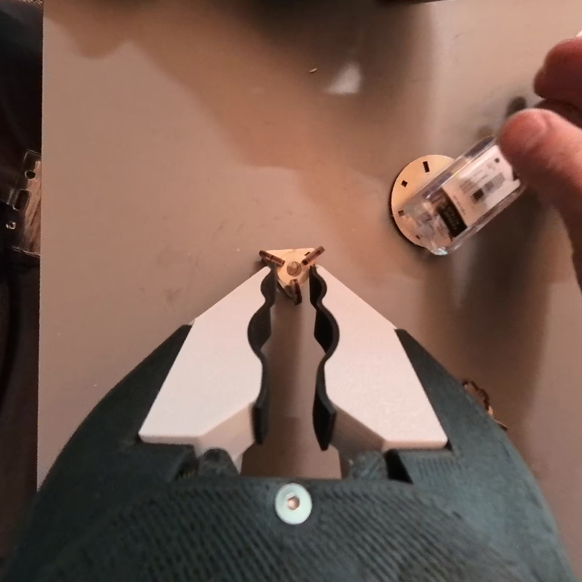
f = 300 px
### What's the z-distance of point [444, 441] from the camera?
6.2 centimeters

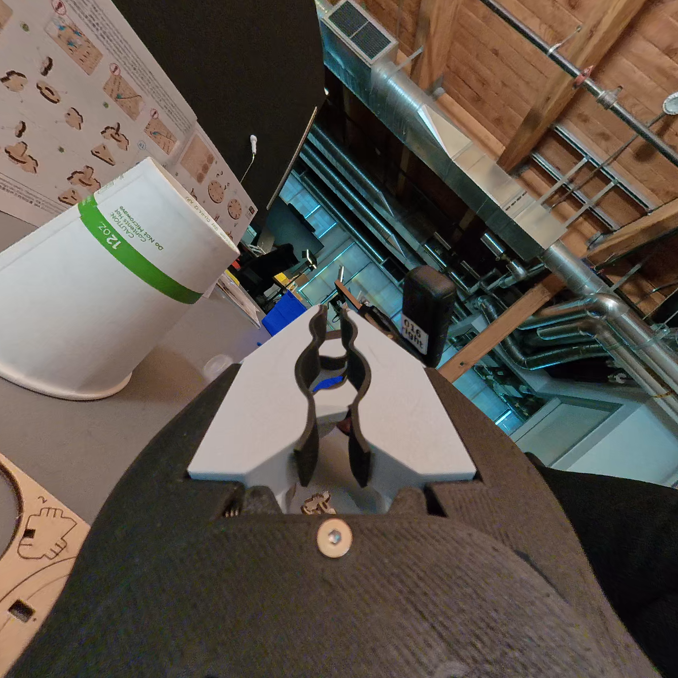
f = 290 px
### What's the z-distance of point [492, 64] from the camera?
261.7 centimeters

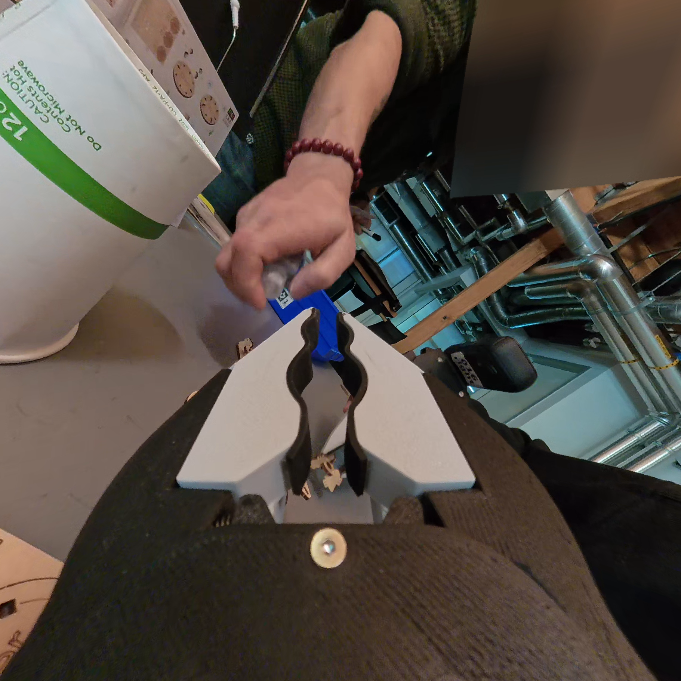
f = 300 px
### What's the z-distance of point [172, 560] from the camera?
4.8 centimeters

